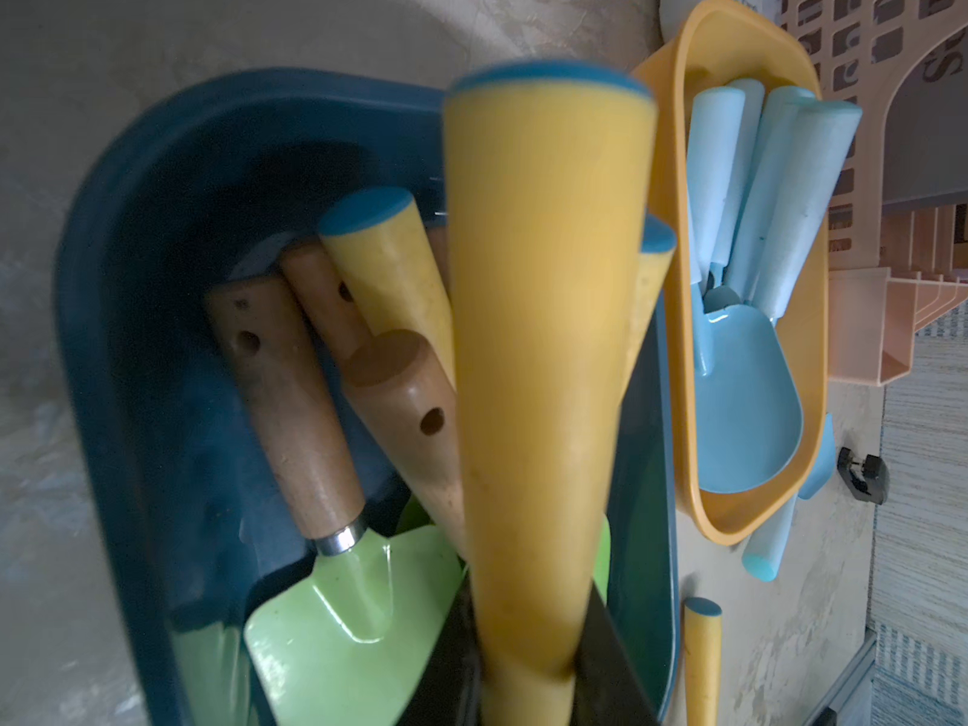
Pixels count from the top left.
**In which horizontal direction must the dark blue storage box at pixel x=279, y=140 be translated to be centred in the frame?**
right

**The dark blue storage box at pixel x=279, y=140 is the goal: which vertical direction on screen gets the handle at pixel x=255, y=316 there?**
up

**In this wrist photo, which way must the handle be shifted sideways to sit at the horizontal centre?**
right

